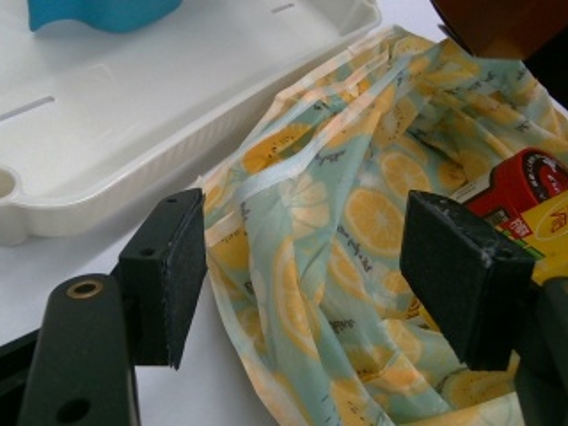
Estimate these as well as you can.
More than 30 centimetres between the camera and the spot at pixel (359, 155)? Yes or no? no
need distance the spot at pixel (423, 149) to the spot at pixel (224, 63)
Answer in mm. 172 millimetres
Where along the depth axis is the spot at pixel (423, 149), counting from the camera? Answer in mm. 318 millimetres
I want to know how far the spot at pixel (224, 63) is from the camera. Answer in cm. 26.4 centimetres
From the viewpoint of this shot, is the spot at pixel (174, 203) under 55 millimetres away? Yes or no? no
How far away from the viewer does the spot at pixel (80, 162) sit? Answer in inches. 7.2 inches
